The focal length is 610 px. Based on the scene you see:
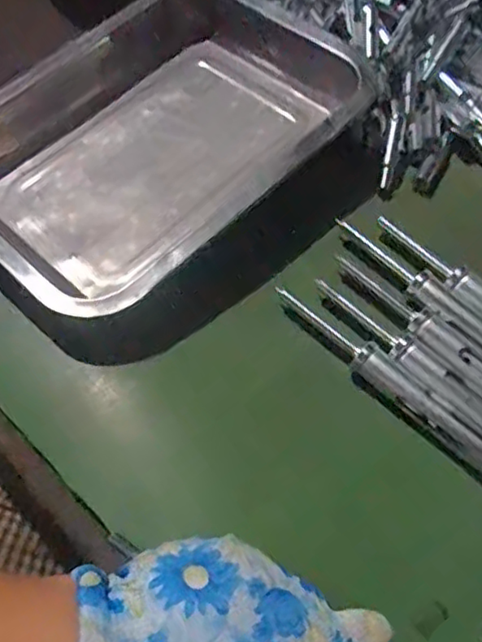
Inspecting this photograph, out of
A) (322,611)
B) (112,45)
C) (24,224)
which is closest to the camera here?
(322,611)

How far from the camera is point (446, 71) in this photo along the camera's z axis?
0.429m

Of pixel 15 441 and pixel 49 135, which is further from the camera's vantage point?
pixel 49 135

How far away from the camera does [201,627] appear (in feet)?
0.670

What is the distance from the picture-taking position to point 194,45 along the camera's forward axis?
0.459 metres

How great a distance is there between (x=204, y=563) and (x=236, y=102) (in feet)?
1.042

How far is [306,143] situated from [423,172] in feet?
0.287

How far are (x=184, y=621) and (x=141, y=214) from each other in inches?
10.25

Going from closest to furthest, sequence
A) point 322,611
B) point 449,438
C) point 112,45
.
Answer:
point 322,611, point 449,438, point 112,45

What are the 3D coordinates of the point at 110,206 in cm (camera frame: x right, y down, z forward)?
(-8.4, -7.3, 40.0)

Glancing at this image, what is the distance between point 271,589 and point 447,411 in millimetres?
148

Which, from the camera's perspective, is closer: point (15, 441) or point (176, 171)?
point (15, 441)

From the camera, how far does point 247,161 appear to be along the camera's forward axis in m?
0.413

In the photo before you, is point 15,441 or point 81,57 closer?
point 15,441

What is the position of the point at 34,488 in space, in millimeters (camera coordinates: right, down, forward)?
(-109, 89, 317)

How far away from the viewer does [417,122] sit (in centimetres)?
41.6

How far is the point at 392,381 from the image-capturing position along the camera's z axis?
326mm

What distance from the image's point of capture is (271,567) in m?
0.230

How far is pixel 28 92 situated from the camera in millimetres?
420

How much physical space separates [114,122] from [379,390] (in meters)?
0.264

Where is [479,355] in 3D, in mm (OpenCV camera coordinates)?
(128, 19, 334)

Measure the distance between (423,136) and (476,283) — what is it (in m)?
0.117

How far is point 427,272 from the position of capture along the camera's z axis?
0.355 meters
